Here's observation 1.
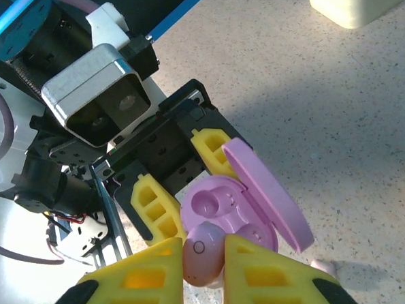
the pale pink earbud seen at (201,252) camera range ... 3.4 inches
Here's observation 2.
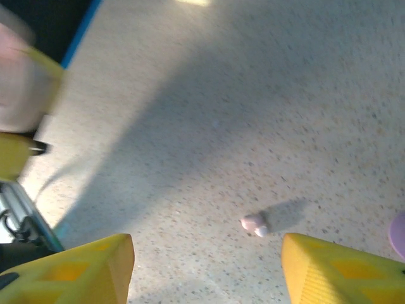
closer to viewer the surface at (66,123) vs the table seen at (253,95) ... the table seen at (253,95)
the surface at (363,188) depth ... 8.3 inches
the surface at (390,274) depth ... 2.4 inches
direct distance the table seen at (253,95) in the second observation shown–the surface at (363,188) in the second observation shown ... 5.9 inches
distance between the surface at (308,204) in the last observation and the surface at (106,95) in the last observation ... 15.4 inches
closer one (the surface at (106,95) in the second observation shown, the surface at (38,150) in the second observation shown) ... the surface at (38,150) in the second observation shown
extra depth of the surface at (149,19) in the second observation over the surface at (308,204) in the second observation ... 8.6 inches
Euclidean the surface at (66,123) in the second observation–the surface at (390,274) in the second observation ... 22.2 inches
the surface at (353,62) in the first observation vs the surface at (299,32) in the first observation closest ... the surface at (353,62) in the first observation
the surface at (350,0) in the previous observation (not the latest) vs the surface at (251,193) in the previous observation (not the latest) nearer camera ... the surface at (251,193) in the previous observation (not the latest)
